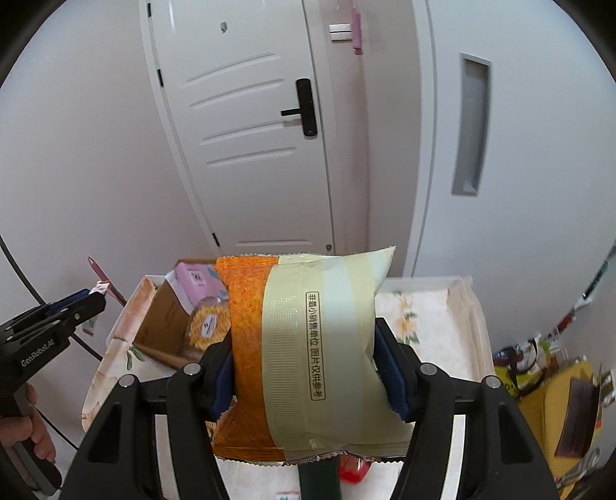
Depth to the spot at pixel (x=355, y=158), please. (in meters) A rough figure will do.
1.00 meters
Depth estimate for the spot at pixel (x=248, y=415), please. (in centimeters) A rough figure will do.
8 centimeters
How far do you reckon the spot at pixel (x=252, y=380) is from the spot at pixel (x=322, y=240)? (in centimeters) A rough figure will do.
130 centimeters
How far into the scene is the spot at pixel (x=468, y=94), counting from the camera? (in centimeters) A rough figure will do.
18 centimeters
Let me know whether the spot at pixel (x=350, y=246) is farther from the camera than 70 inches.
No
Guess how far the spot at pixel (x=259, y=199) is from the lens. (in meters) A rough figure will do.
1.22 meters
